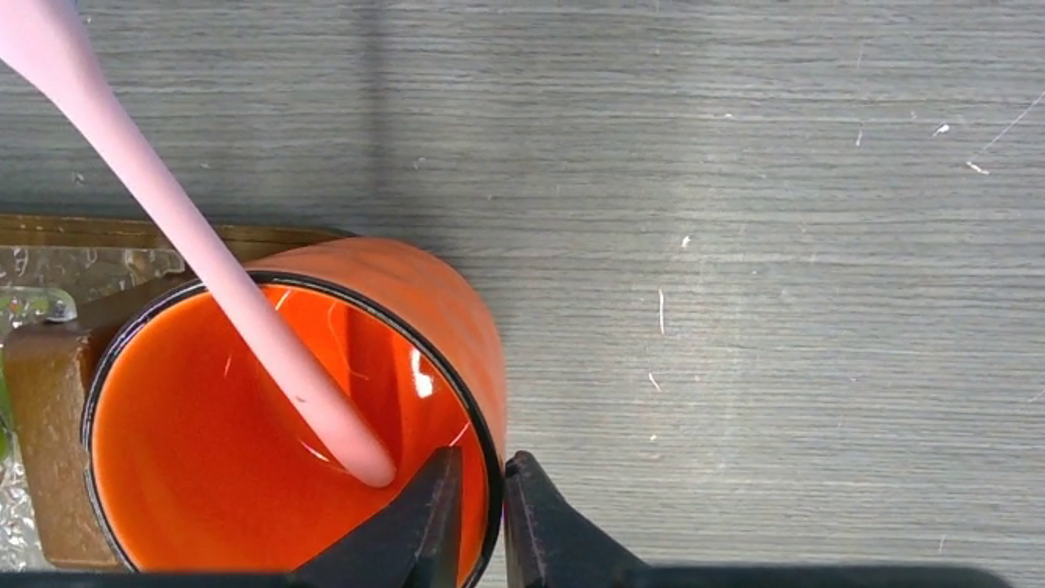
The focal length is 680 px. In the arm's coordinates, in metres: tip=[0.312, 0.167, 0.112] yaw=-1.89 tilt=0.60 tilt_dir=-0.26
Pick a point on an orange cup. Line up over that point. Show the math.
Orange cup: at (221, 491)
Where the gripper would land: (478, 465)
Gap right in the image ≈ -0.064 m
Gap up in the image ≈ -0.013 m
Image right, in the arm's axes = (cos(yaw), sin(yaw)) = (cos(-1.89), sin(-1.89)) = (-0.314, -0.949)
Image up, in the arm's axes = (-sin(yaw), cos(yaw)) = (0.949, -0.314)
Move = gap right × image right + gap up × image up = -0.064 × (-0.314, -0.949) + (-0.013) × (0.949, -0.314) = (0.008, 0.065) m
Target = tip + move = (0.312, 0.167) + (0.008, 0.065) = (0.320, 0.232) m
Length of the move = √(0.008² + 0.065²) = 0.065 m
Lined up before the move (within 0.02 m)? 0.065 ≥ 0.02, so no
